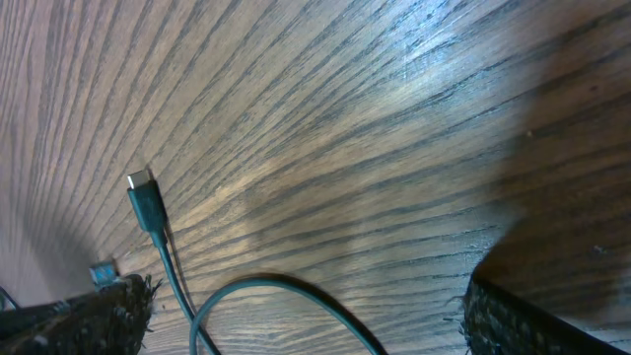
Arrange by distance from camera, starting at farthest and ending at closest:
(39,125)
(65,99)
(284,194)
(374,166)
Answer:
(39,125), (65,99), (284,194), (374,166)

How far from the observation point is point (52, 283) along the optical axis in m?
0.313

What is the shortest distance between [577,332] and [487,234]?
2.9 centimetres

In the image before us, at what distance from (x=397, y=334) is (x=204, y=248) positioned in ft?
0.317

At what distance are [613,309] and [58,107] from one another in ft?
0.819

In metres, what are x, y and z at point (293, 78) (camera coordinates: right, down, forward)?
(-0.006, -0.030, 0.099)

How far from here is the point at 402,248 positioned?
0.103m

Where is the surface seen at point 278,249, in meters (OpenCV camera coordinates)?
(-0.014, 0.030, 0.132)

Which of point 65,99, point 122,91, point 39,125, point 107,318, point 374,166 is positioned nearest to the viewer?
point 107,318

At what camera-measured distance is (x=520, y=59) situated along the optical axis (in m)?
0.070

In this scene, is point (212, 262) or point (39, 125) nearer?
point (212, 262)

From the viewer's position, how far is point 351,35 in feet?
0.281

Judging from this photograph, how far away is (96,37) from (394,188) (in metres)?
0.143

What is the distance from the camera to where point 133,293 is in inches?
3.29

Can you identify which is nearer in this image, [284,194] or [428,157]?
[428,157]

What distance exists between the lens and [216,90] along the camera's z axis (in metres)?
0.116

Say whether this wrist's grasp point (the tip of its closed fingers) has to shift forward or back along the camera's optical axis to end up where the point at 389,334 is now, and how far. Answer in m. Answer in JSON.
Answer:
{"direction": "forward", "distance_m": 0.024}

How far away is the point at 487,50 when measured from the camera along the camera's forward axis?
7.2cm

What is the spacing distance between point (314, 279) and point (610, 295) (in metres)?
0.089

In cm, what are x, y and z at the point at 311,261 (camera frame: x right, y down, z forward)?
(-0.1, 3.3, 12.5)

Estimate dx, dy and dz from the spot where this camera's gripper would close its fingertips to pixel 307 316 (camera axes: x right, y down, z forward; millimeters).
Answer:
(-2, 26, 44)

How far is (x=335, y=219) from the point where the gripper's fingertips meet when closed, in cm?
2.7

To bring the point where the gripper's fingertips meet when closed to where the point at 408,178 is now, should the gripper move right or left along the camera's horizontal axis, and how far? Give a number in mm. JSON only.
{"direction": "right", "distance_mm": 28}

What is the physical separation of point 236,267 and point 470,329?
10.1cm

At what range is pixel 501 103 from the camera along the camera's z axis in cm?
7.5

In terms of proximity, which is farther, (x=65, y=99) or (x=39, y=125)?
(x=39, y=125)

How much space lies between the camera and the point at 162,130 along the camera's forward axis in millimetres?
140
